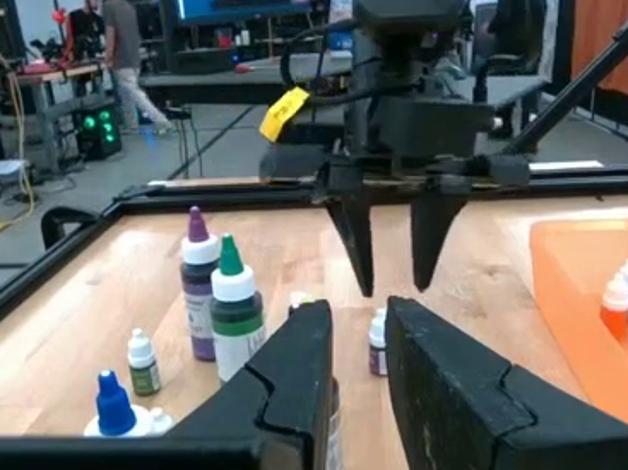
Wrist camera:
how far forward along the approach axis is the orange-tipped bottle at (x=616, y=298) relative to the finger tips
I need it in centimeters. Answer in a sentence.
Measured along the approach axis, the fingertips are short of the orange-tipped bottle at (x=616, y=298) by 28.8 centimeters.
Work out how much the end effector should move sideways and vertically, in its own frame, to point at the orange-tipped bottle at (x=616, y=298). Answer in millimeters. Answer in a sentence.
To line the gripper up with the orange-tipped bottle at (x=616, y=298) in its own frame, it should move 237 millimeters to the right and 153 millimeters down.
